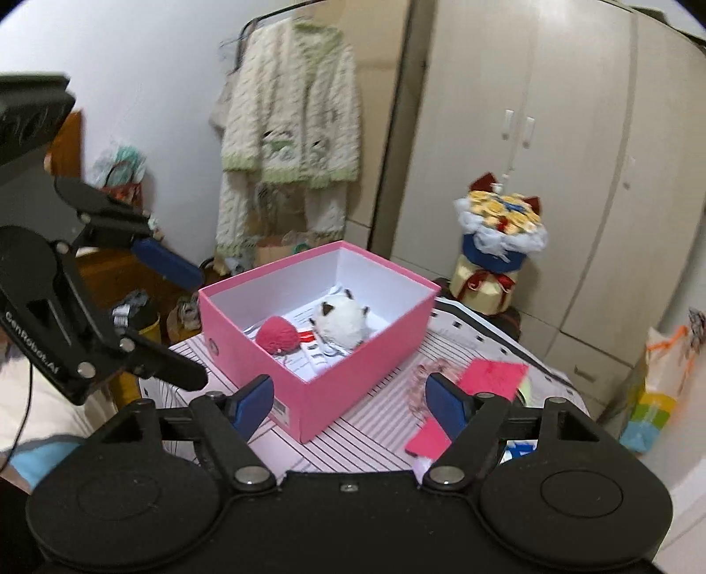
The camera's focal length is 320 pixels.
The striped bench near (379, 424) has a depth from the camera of 15.7 in.
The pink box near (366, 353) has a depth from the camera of 14.4 in.
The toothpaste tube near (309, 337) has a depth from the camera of 19.7 in.
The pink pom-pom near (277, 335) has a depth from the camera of 18.1 in.
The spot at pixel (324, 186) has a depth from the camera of 50.0 in.
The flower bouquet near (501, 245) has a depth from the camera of 30.1 in.
